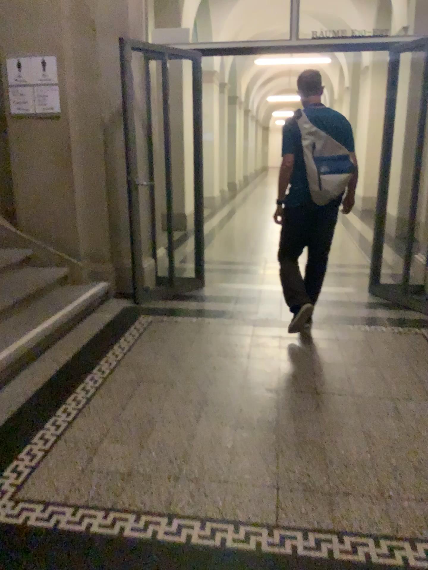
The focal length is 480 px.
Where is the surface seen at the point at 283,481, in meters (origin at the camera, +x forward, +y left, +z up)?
(1.91, -0.28, -0.81)

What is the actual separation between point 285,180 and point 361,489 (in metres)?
2.05

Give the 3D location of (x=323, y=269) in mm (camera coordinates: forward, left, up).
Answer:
(3625, -833, 71)

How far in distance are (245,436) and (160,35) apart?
12.5ft

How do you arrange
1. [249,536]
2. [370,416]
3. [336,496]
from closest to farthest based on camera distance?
[249,536] < [336,496] < [370,416]

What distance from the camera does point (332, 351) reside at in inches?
124

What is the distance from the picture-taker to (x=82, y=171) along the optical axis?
414cm

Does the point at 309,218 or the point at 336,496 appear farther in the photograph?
the point at 309,218

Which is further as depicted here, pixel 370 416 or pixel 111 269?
pixel 111 269

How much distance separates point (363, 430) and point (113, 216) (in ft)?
9.76

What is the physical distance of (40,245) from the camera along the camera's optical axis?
164 inches

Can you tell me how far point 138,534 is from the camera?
1636 millimetres

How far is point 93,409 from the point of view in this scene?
2.44 m

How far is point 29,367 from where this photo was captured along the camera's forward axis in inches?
115

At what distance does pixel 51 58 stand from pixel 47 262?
5.47 ft

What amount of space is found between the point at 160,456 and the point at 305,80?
8.10 feet

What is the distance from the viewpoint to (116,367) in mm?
2922

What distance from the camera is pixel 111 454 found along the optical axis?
6.80ft

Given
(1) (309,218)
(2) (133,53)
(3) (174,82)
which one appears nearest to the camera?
(1) (309,218)

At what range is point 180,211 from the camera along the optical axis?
470 cm

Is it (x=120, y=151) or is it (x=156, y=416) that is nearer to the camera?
(x=156, y=416)

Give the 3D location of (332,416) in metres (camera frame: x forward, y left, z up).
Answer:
(2.37, -0.59, -0.68)

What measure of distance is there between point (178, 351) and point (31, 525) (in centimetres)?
156
